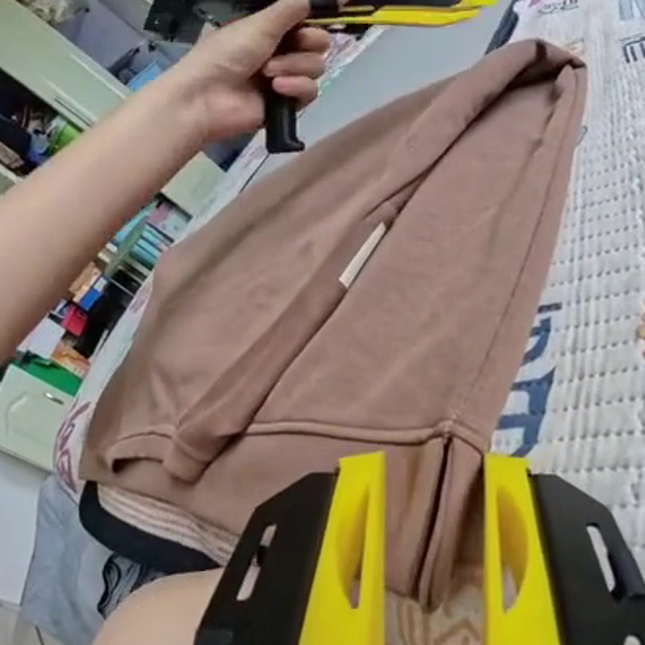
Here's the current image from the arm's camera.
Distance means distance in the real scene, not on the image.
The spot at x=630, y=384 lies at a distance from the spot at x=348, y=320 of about 24 cm.
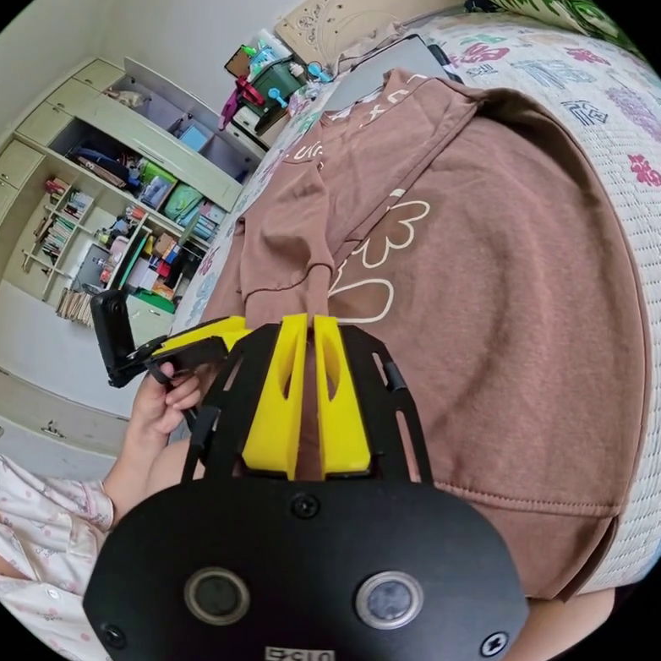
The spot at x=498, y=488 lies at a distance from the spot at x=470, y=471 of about 3 cm.
